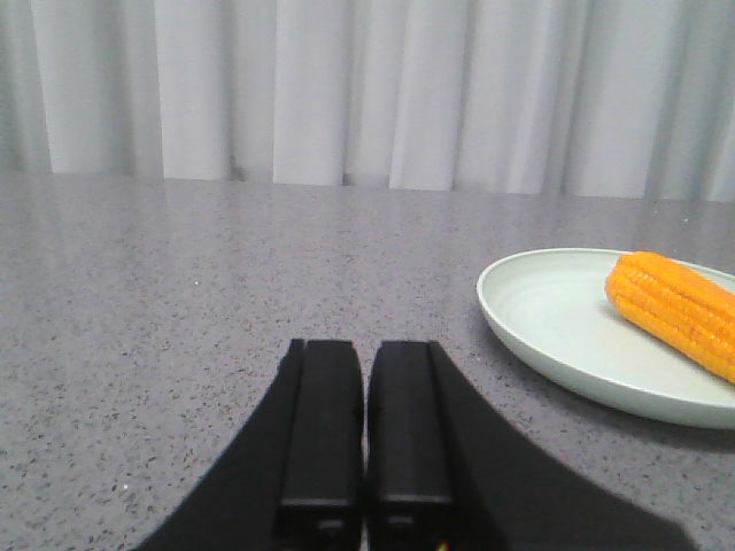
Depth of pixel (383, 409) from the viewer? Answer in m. 0.094 meters
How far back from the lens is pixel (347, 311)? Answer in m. 0.376 meters
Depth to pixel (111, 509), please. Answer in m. 0.212 meters
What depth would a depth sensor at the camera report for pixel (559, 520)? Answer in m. 0.062 meters
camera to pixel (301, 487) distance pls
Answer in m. 0.074 meters
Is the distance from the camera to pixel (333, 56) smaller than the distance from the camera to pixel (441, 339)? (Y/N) N
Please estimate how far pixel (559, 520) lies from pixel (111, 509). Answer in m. 0.202 meters
